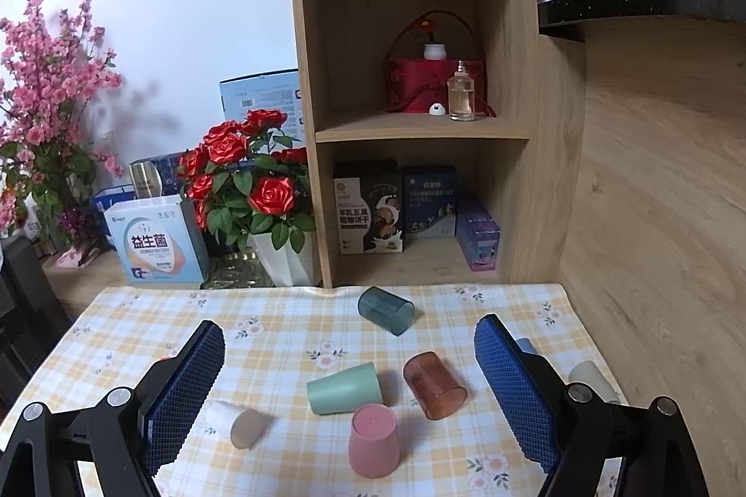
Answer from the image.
* **foreground pick, the dark teal cup at column 387, row 310 vs the mint green cup at column 344, row 388:** mint green cup
* **closest between the brown translucent cup at column 434, row 385 and the pink cup at column 373, row 441:** pink cup
* **the dark teal cup at column 387, row 310 width, estimated (cm):** 6.8
